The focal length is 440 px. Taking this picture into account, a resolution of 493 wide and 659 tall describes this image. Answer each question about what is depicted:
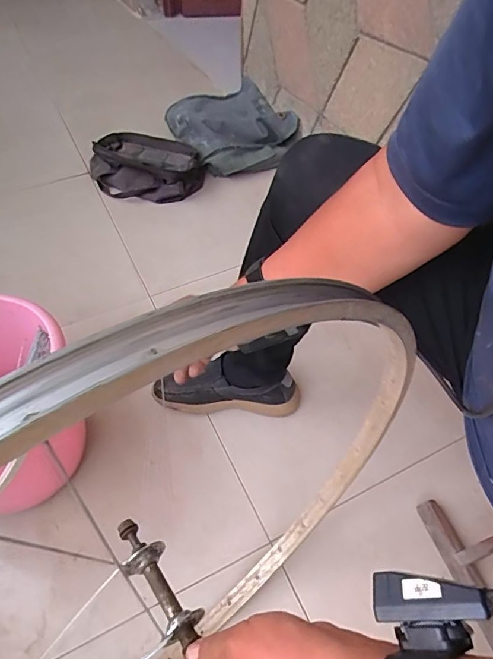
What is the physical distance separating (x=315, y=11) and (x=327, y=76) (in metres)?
0.139

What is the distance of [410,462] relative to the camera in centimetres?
74.0

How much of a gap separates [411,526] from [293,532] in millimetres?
207

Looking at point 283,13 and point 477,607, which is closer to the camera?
point 477,607

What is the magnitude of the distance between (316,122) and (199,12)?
1549 mm

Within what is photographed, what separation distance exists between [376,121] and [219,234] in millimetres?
455

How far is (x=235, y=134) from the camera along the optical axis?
1359 mm

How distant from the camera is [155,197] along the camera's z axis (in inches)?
50.54

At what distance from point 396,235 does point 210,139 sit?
1137mm

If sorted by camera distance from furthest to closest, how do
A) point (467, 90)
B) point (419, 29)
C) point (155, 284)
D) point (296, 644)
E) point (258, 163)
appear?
point (258, 163)
point (155, 284)
point (419, 29)
point (296, 644)
point (467, 90)

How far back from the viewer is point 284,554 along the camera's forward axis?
0.610 m

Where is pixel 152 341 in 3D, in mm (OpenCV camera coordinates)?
(-39, 5, 181)

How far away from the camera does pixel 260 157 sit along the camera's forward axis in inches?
53.04

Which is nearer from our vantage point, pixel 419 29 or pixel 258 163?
pixel 419 29

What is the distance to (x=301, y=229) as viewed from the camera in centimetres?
43.0

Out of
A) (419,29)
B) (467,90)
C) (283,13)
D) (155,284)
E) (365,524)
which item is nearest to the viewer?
(467,90)

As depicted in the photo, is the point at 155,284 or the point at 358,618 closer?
the point at 358,618

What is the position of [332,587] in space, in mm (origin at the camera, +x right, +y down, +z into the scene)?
(125, 374, 620)

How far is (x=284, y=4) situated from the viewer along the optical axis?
1.145m

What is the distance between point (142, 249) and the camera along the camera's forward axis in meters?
1.120

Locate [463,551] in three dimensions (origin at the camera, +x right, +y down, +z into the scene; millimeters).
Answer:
(316, 323, 622)

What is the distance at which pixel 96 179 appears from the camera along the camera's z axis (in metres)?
1.351

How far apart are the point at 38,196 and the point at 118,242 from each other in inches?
19.33
